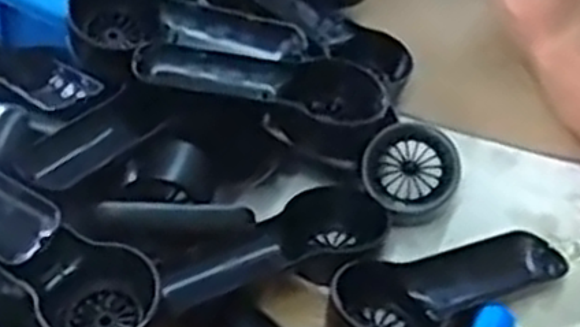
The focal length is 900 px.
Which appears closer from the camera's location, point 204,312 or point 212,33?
point 204,312

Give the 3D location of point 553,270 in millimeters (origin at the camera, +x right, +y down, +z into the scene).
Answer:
(151, 63, 552)

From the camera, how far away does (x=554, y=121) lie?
655 mm

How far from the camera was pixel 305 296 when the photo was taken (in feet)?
1.75

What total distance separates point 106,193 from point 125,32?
0.422 feet

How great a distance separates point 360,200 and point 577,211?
14.6 centimetres

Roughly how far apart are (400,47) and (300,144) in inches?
4.92

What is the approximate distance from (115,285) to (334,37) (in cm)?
28.8

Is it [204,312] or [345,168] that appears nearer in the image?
[204,312]

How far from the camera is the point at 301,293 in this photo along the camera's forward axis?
0.54 m

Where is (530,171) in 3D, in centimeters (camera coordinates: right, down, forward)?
(15.7, 0.7, 63.3)

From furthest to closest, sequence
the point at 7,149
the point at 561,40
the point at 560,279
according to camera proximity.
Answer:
1. the point at 561,40
2. the point at 560,279
3. the point at 7,149

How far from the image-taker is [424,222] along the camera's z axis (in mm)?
573

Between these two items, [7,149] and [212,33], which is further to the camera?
[212,33]

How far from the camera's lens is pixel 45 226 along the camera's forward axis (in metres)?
0.45

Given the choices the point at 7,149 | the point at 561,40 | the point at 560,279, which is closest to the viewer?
the point at 7,149

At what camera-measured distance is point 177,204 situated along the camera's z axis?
518mm

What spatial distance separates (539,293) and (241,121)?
0.21 metres

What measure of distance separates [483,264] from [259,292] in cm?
13.3

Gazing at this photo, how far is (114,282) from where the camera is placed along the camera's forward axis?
0.46 meters

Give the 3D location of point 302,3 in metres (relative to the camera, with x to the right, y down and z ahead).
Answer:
(0.008, -0.117, 0.684)

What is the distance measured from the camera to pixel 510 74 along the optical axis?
68.2cm

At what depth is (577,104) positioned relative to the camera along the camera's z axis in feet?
2.07
